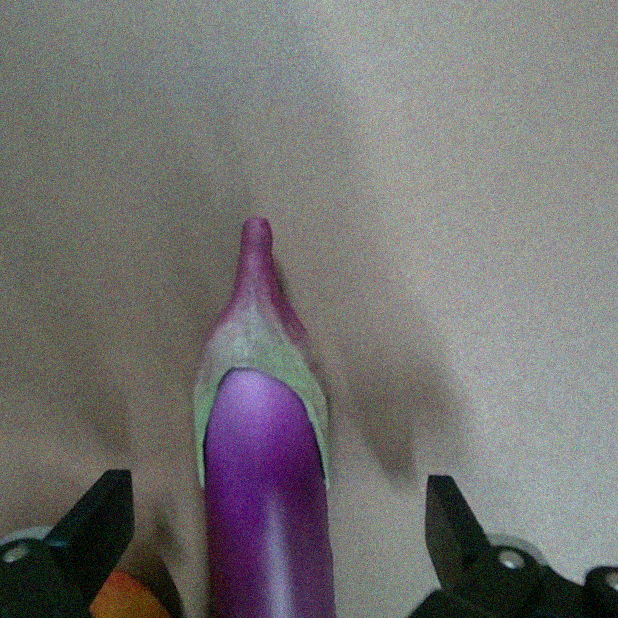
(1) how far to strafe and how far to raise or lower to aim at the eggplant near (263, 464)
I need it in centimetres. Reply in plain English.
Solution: Shift 0.1 cm to the left and 2.9 cm up.
